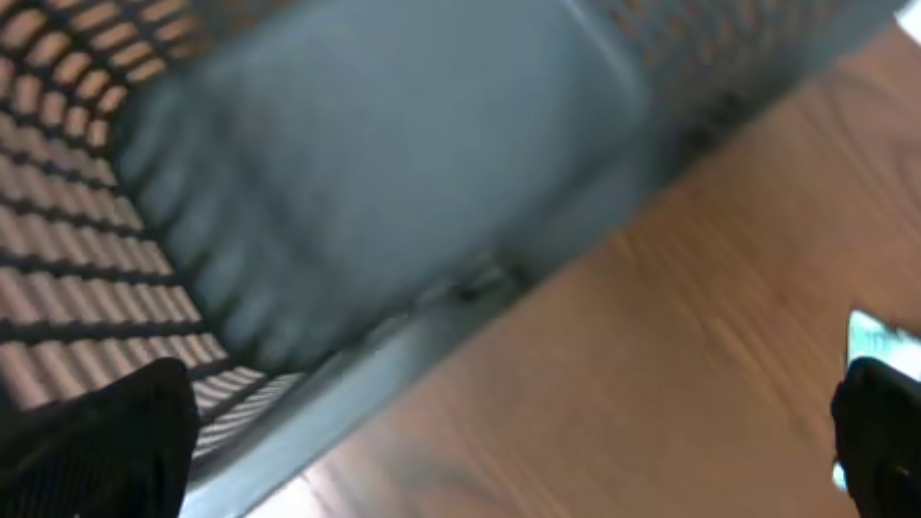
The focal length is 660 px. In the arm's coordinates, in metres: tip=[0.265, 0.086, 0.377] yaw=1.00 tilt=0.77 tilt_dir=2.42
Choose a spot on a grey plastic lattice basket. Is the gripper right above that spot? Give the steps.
Grey plastic lattice basket: at (304, 49)
Where the gripper would land: (421, 375)
Error right in the image ≈ -0.099 m
Error up in the image ≈ 0.229 m
Image right, in the arm's axes = (cos(yaw), sin(yaw)) = (cos(1.00), sin(1.00)) = (0.540, 0.841)
Image up, in the arm's axes = (-sin(yaw), cos(yaw)) = (-0.841, 0.540)
Move = error right * image right + error up * image up = -0.099 * (0.540, 0.841) + 0.229 * (-0.841, 0.540) = (-0.246, 0.040) m
New position = tip + move = (0.265, 0.086) + (-0.246, 0.040) = (0.019, 0.126) m
Length of the move = sqrt((-0.246)^2 + 0.040^2) = 0.249 m
Lined up (within 0.02 m)? 0.249 >= 0.02, so no
